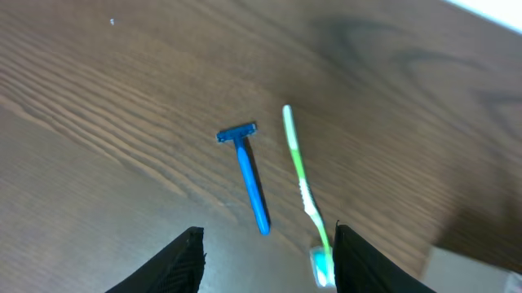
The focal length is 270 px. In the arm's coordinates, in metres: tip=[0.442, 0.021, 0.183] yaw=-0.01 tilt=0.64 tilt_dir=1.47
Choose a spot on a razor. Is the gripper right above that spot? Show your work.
Razor: at (249, 179)
Going straight down, the gripper lands at: (249, 210)
Gap right in the image ≈ -0.001 m
Gap up in the image ≈ 0.032 m
Image right, in the arm's axes = (cos(yaw), sin(yaw)) = (cos(-0.01), sin(-0.01)) = (1.000, -0.010)
Image up, in the arm's axes = (-sin(yaw), cos(yaw)) = (0.010, 1.000)
Move = gap right × image right + gap up × image up = -0.001 × (1.000, -0.010) + 0.032 × (0.010, 1.000) = (-0.001, 0.032) m
Target = tip + move = (0.442, 0.021) + (-0.001, 0.032) = (0.441, 0.053) m
Distance to move = √((-0.001)² + 0.032²) = 0.032 m
Lined up (within 0.02 m)? 0.032 ≥ 0.02, so no
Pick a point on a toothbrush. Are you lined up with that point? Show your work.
Toothbrush: at (303, 191)
Going straight down, the gripper lands at: (249, 210)
Gap right in the image ≈ 0.055 m
Gap up in the image ≈ 0.021 m
Image right, in the arm's axes = (cos(yaw), sin(yaw)) = (cos(-0.01), sin(-0.01)) = (1.000, -0.010)
Image up, in the arm's axes = (-sin(yaw), cos(yaw)) = (0.010, 1.000)
Move = gap right × image right + gap up × image up = 0.055 × (1.000, -0.010) + 0.021 × (0.010, 1.000) = (0.055, 0.020) m
Target = tip + move = (0.442, 0.021) + (0.055, 0.020) = (0.497, 0.041) m
Distance to move = √(0.055² + 0.020²) = 0.059 m
Lined up (within 0.02 m)? 0.059 ≥ 0.02, so no
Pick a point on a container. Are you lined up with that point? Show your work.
Container: at (473, 273)
Going straight down, the gripper lands at: (249, 210)
Gap right in the image ≈ 0.188 m
Gap up in the image ≈ -0.046 m
Image right, in the arm's axes = (cos(yaw), sin(yaw)) = (cos(-0.01), sin(-0.01)) = (1.000, -0.010)
Image up, in the arm's axes = (-sin(yaw), cos(yaw)) = (0.010, 1.000)
Move = gap right × image right + gap up × image up = 0.188 × (1.000, -0.010) + (-0.046) × (0.010, 1.000) = (0.188, -0.048) m
Target = tip + move = (0.442, 0.021) + (0.188, -0.048) = (0.630, -0.027) m
Distance to move = √(0.188² + (-0.048)²) = 0.194 m
Lined up (within 0.02 m)? 0.194 ≥ 0.02, so no
